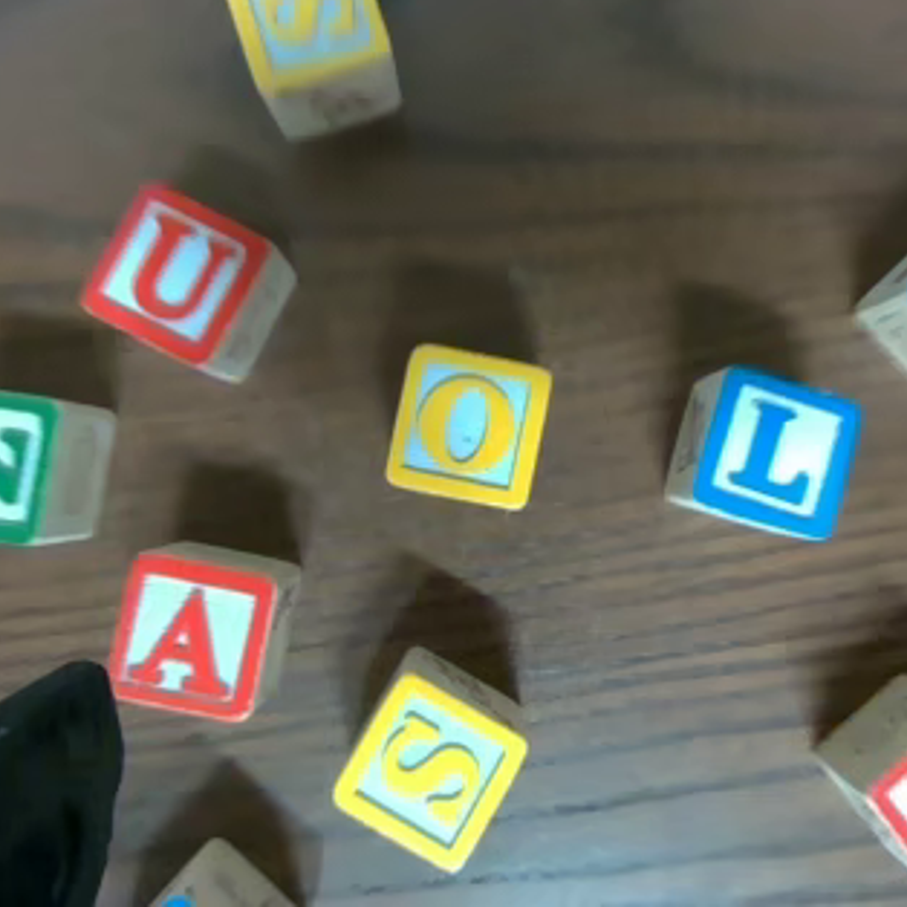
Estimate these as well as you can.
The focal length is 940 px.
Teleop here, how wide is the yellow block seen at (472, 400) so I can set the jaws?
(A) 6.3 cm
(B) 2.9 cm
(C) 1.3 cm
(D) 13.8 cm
(B)
